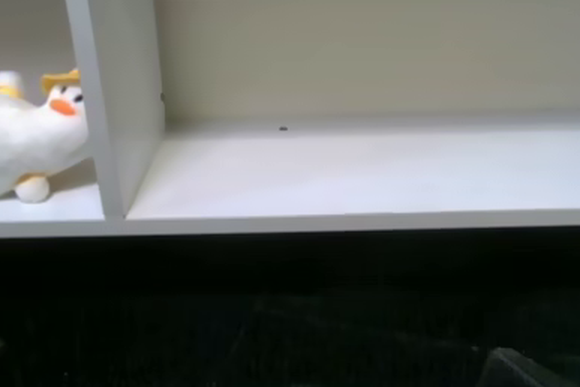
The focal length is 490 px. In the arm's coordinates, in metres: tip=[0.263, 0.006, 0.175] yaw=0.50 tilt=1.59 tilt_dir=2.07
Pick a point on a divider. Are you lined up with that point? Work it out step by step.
Divider: at (113, 69)
Where the gripper would land if lowered vertically: below the image
Offset right in the image ≈ -0.088 m
Offset up in the image ≈ 0.239 m
Image right, in the arm's axes = (cos(yaw), sin(yaw)) = (cos(0.50), sin(0.50)) = (0.878, 0.479)
Image up, in the arm's axes = (-sin(yaw), cos(yaw)) = (-0.479, 0.878)
Move = offset right × image right + offset up × image up = -0.088 × (0.878, 0.479) + 0.239 × (-0.479, 0.878) = (-0.192, 0.168) m
Goal = tip + move = (0.263, 0.006) + (-0.192, 0.168) = (0.071, 0.174) m
Distance to move = √((-0.192)² + 0.168²) = 0.255 m
Lined up (within 0.02 m)? 0.255 ≥ 0.02, so no
